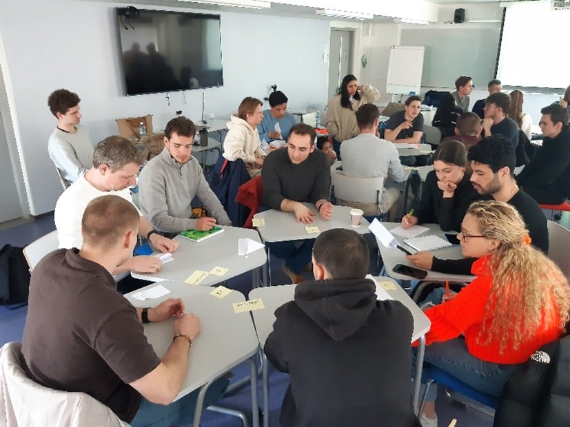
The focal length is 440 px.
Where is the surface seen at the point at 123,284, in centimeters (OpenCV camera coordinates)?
(-99, 44, 270)

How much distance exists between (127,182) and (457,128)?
12.4ft

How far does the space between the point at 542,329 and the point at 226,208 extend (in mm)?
2554

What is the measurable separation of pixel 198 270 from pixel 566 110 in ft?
13.1

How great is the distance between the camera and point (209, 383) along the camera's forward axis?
1.69m

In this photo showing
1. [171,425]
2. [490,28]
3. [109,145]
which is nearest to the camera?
[171,425]

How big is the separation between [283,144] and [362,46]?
22.6ft

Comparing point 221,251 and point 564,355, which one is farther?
point 221,251

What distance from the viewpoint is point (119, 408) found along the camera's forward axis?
1.57 metres

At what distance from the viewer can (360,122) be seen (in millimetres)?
4266

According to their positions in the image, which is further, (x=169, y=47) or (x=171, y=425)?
(x=169, y=47)

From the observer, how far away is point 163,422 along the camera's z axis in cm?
177

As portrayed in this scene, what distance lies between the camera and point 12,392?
1396mm

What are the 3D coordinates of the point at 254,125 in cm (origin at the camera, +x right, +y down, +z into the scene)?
(-32, -93, 461)

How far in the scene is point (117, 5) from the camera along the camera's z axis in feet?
18.4

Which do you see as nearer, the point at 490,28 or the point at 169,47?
the point at 169,47

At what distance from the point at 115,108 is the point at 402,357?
5.53m

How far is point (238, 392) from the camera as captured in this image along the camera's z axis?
2650 millimetres

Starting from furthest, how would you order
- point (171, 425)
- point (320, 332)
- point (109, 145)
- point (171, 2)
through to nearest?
point (171, 2)
point (109, 145)
point (171, 425)
point (320, 332)

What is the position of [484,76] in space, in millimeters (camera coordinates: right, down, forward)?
(4447, -3044, 9742)

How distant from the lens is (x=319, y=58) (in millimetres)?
9664

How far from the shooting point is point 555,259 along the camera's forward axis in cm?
262

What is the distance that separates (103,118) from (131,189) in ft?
6.69
